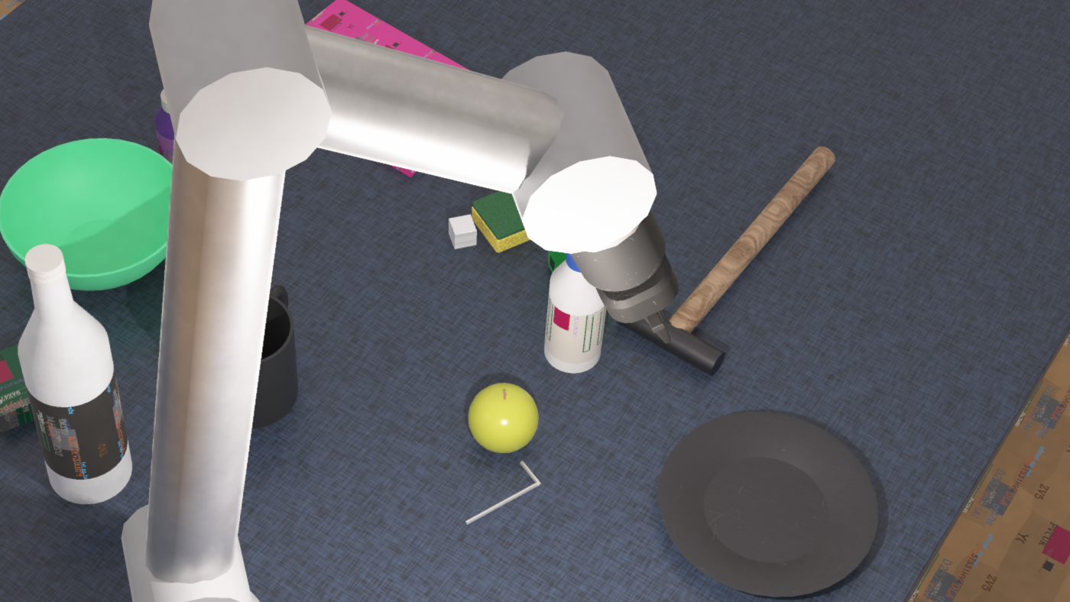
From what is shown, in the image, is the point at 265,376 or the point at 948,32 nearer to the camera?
the point at 265,376

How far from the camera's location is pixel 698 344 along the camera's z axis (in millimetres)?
1904

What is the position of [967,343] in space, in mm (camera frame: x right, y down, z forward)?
(432, 42, 1956)

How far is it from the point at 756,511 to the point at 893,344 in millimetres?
255

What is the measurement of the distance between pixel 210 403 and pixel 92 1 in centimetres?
97.0

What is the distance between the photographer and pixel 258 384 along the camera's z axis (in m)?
1.796

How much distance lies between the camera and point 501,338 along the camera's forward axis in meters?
1.930

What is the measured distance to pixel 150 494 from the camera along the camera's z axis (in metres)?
1.498

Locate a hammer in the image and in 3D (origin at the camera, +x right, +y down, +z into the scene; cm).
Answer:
[733,269], at (20.0, -3.2, 197.2)

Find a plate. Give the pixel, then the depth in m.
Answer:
(768,504), 1.816 m

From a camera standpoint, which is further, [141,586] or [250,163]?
[141,586]

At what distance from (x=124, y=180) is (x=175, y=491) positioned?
2.058 ft

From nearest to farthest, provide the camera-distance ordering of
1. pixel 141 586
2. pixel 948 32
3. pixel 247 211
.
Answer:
pixel 247 211
pixel 141 586
pixel 948 32

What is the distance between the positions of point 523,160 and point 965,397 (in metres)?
0.795

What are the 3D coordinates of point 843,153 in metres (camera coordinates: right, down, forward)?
(0.333, -0.160, 2.115)

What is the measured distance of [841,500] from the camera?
5.962ft

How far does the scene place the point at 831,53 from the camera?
2214 mm

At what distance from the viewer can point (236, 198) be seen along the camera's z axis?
1.218 m

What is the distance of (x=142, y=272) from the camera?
1.899m
